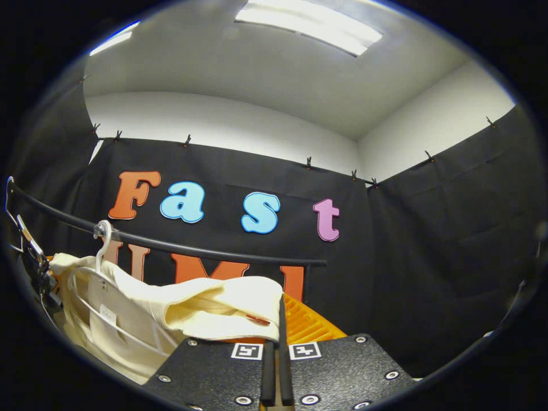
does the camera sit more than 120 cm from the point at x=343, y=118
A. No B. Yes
B
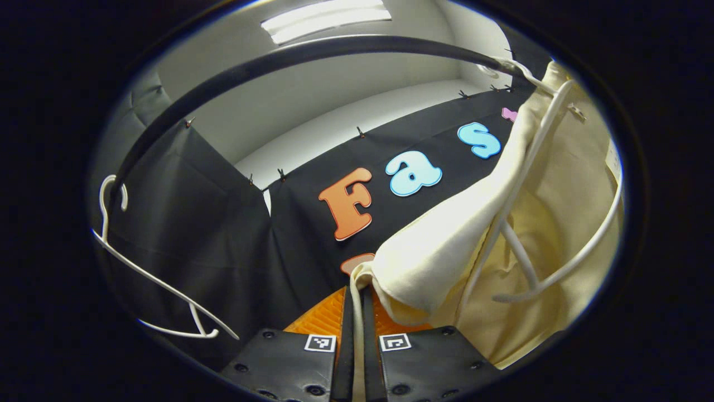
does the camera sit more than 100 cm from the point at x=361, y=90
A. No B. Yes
B
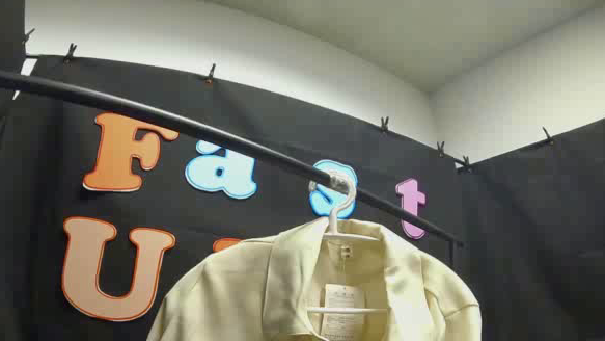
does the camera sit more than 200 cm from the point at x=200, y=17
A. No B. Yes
A
